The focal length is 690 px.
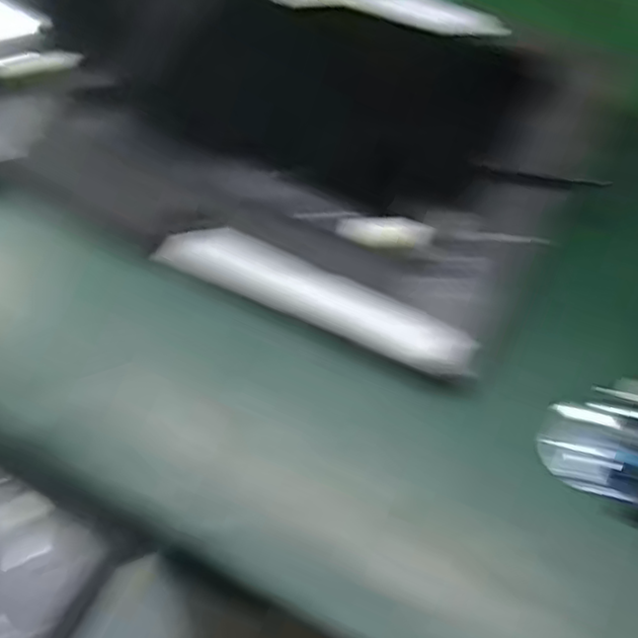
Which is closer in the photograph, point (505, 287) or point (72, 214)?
point (505, 287)

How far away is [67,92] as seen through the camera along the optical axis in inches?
18.50

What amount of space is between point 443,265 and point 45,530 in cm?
32.8

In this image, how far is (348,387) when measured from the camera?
0.394 metres

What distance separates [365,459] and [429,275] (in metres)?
0.112

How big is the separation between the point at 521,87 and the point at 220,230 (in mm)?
218

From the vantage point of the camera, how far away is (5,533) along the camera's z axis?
1.584 feet

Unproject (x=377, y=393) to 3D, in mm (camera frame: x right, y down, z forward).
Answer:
(34, 43, 394)

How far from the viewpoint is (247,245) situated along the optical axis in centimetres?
41.2

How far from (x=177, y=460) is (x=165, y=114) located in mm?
219

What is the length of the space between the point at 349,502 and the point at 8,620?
256mm

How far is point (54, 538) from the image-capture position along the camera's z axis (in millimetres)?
481

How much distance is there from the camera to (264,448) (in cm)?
39.0

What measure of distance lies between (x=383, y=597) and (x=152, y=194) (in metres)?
0.279

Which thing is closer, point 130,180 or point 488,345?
point 488,345

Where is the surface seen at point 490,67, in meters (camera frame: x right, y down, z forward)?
(0.115, -0.168, 0.460)

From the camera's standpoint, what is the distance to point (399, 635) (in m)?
0.387

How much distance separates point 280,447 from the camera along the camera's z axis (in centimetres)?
39.0

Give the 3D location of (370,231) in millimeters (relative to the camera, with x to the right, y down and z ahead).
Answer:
(29, -50, 394)

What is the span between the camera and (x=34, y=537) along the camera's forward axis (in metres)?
0.482
